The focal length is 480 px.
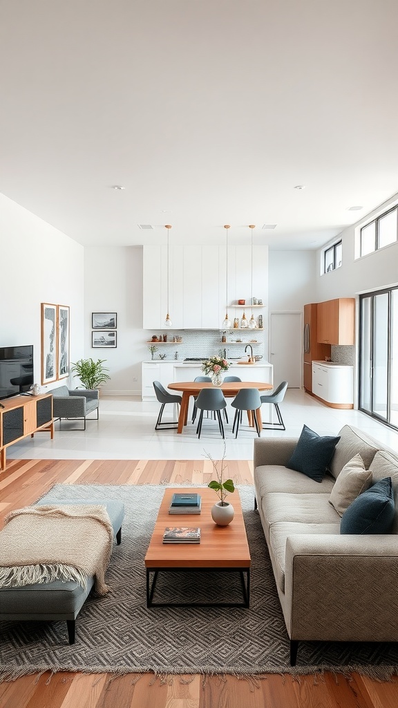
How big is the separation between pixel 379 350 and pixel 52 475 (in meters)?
5.44

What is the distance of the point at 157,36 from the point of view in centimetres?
301

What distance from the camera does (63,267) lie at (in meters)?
9.09

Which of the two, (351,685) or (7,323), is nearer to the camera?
(351,685)

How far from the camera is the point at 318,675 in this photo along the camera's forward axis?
6.95 feet

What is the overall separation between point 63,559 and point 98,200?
5489mm

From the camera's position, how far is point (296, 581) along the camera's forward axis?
2076 mm

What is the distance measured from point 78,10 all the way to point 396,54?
206 cm

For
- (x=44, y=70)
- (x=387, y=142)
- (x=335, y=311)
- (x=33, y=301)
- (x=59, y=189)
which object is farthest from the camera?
(x=335, y=311)

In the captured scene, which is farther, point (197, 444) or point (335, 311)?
point (335, 311)

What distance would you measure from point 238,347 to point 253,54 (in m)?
7.91

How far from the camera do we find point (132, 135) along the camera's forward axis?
456cm

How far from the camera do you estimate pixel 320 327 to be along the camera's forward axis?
33.9ft

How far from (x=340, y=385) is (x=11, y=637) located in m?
7.52

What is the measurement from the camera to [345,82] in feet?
11.8

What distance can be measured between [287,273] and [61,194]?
635 cm

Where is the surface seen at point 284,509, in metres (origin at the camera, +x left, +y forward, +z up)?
(-0.52, 2.94, -0.94)

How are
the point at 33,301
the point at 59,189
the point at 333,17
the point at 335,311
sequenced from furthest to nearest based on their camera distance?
1. the point at 335,311
2. the point at 33,301
3. the point at 59,189
4. the point at 333,17

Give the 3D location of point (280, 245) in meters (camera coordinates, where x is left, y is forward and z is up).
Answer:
(-1.79, 10.54, 2.37)

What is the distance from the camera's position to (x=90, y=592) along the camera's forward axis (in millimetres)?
2729

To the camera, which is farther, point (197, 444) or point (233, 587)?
point (197, 444)

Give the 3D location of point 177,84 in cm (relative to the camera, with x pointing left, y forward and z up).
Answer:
(16, 362, 202)

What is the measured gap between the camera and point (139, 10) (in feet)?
9.05
